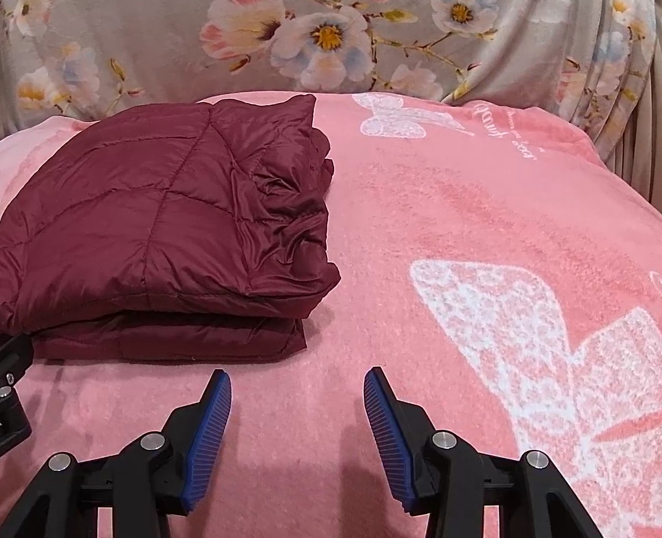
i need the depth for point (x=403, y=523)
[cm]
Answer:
9.7 centimetres
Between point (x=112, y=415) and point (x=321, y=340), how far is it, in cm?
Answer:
11.8 centimetres
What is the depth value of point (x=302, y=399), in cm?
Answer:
14.3 centimetres
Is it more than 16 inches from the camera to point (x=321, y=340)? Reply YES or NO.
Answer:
NO
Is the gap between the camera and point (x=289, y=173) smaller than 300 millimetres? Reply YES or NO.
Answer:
YES
